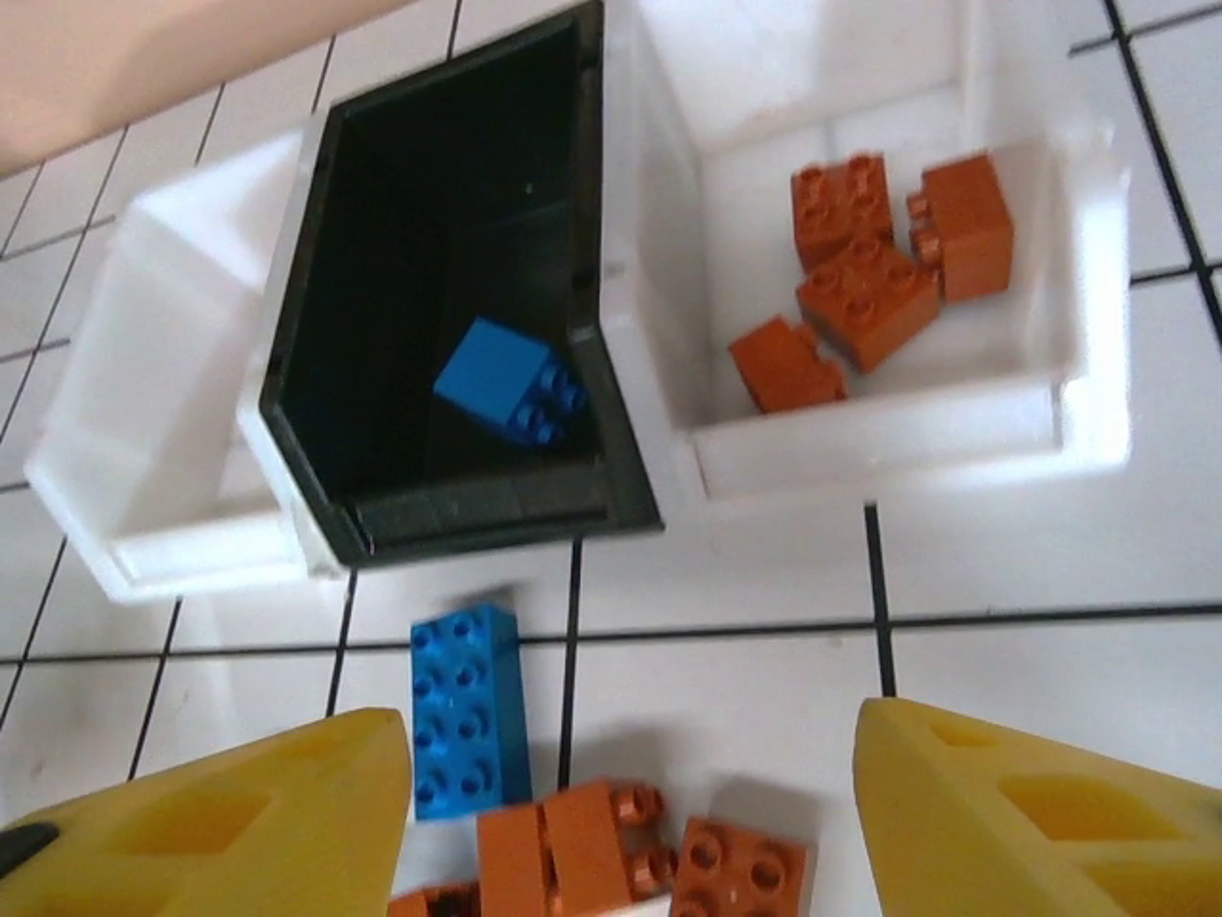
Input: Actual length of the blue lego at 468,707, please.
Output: Roughly 6.1 centimeters at its longest.
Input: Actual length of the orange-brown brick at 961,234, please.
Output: Roughly 4.1 centimeters at its longest.
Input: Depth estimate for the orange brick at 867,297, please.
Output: About 23.1 centimeters from the camera.
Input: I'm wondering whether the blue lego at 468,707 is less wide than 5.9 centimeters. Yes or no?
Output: Yes.
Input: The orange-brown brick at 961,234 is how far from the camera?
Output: Depth: 21.7 centimeters.
